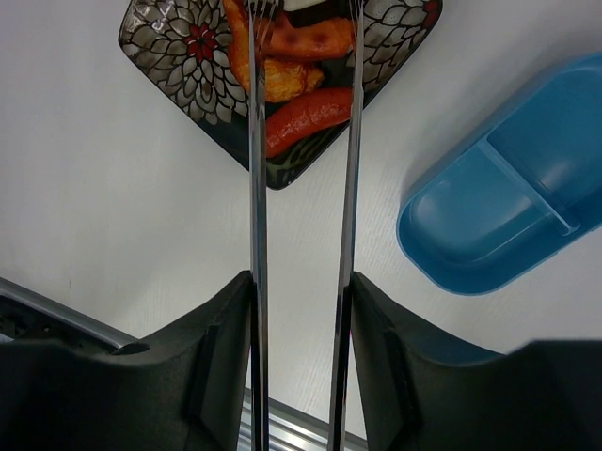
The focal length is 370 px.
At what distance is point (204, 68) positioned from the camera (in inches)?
12.20

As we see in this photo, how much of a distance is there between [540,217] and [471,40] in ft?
0.478

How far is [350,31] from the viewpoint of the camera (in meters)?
0.258

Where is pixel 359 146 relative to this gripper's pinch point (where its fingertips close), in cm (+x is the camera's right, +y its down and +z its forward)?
(4.8, -8.9, 15.7)

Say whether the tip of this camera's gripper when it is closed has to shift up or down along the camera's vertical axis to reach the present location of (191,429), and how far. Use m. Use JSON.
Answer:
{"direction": "down", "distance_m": 0.018}

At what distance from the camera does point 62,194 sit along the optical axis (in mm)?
421

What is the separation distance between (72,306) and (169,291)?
168mm

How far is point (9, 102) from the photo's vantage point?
0.390m

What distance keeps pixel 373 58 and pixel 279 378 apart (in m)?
0.361

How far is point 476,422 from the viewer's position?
47 mm

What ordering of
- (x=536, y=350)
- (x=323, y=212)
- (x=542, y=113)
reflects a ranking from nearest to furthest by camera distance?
(x=536, y=350), (x=542, y=113), (x=323, y=212)

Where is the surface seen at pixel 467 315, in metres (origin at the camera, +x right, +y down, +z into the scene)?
(0.154, 0.081, 0.346)

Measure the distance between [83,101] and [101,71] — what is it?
0.132 feet

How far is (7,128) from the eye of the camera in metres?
0.403

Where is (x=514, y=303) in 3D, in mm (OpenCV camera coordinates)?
(189, 66, 329)

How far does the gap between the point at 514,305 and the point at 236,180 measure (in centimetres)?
28.2

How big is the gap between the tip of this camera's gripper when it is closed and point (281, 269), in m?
0.234

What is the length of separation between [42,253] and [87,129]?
0.198 meters

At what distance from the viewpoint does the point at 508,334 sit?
343 millimetres

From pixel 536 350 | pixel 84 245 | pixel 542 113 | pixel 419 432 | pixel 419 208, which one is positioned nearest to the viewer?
pixel 536 350

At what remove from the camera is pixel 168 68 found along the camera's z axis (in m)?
0.311

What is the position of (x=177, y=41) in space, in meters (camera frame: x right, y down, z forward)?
(-0.107, -0.157, 0.305)

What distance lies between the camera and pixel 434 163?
0.300m

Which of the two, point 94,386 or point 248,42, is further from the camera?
point 248,42

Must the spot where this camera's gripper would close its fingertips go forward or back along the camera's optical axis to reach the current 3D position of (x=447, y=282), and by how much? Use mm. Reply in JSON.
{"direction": "forward", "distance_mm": 150}

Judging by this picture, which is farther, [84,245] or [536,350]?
[84,245]

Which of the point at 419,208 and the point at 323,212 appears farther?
the point at 323,212
